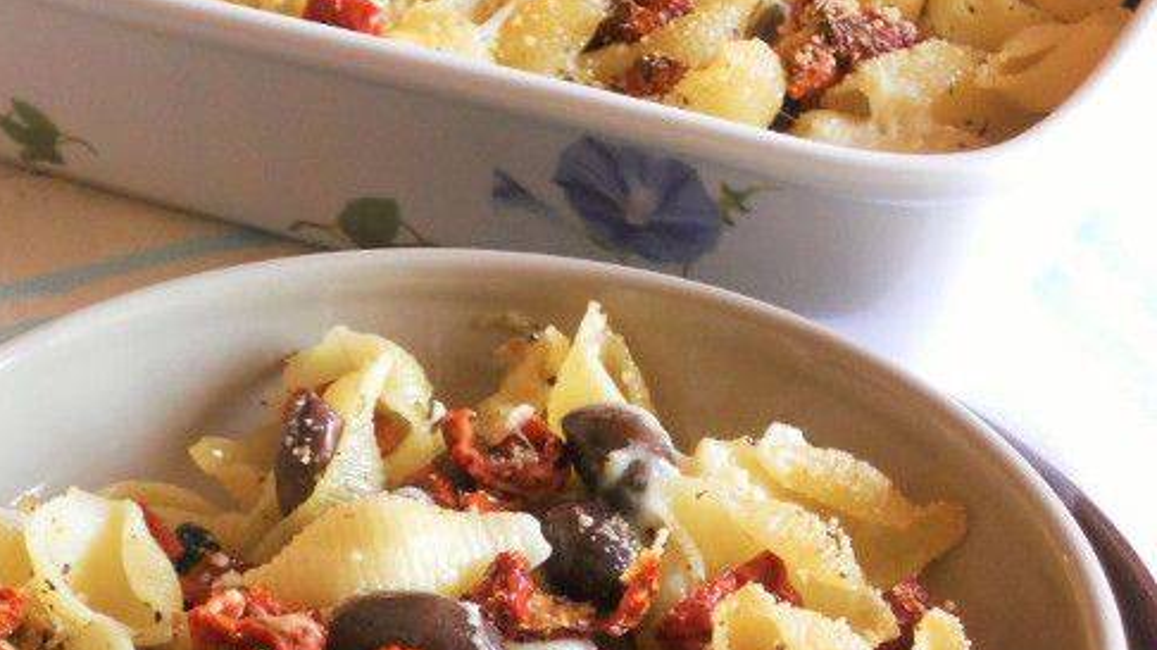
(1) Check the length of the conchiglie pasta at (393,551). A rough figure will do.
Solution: I'd say 4 centimeters.
